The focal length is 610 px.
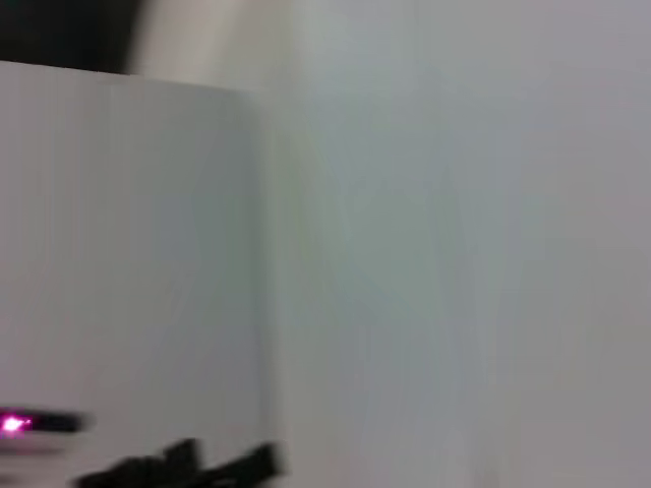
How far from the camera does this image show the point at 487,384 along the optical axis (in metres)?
0.71

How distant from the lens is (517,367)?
67.0cm

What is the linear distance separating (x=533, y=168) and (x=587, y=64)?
11.2cm

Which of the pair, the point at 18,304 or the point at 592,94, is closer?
the point at 592,94

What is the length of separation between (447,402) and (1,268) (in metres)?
1.04

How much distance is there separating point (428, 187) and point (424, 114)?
0.10 m

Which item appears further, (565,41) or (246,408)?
(246,408)

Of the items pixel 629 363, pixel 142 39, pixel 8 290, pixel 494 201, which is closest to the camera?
pixel 629 363

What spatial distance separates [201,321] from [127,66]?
84.06 inches

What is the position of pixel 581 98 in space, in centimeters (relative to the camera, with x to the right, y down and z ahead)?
(23.4, -14.0, 58.4)

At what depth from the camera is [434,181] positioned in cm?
78.7

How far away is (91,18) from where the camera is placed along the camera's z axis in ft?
11.26

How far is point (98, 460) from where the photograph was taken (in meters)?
1.34

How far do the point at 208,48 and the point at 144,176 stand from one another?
1.818 ft

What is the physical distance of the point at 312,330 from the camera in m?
1.19

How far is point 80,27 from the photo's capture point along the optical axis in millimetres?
3523

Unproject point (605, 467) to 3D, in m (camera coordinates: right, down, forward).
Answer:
(0.251, 0.203, 0.572)

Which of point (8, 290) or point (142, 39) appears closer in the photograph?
point (8, 290)

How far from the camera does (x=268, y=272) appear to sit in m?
1.43

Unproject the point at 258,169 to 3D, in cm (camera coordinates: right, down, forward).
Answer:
(-17.5, -18.4, 146.5)

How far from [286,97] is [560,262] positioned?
820 mm

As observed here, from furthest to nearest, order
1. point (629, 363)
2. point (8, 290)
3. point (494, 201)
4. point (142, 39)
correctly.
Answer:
point (142, 39) > point (8, 290) > point (494, 201) > point (629, 363)

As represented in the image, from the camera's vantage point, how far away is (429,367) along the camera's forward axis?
81.3cm
